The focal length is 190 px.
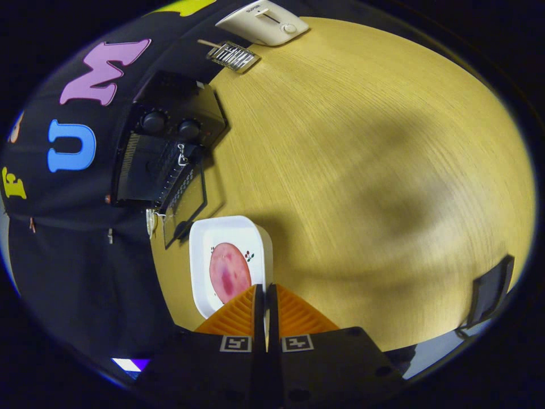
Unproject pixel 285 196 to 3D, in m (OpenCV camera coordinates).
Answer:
(0.016, -0.012, 0.234)

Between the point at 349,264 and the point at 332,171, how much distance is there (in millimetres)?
117

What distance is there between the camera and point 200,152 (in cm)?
32.7

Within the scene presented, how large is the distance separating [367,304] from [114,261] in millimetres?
1119

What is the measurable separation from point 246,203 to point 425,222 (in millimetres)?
237

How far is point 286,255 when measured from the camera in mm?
229

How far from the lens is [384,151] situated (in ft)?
0.513

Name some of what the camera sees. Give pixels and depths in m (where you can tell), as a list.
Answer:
- white dish (202, 262): 0.242 m
- small metal rack (232, 57)
- white toaster (264, 21)
- toaster oven (167, 153)

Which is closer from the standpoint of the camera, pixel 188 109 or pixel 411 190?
pixel 411 190

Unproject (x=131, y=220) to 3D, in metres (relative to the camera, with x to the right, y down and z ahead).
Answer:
(-0.846, 0.101, 0.880)

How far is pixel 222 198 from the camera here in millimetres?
316

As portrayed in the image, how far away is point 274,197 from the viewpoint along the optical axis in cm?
24.4

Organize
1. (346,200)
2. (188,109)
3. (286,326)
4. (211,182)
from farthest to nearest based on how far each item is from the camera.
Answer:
(211,182) → (188,109) → (346,200) → (286,326)

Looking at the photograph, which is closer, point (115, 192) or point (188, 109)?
point (188, 109)

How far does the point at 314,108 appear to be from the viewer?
207 millimetres

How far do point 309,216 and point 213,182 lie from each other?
0.207 m

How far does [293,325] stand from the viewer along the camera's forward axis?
82mm

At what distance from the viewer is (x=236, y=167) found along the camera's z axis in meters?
0.296
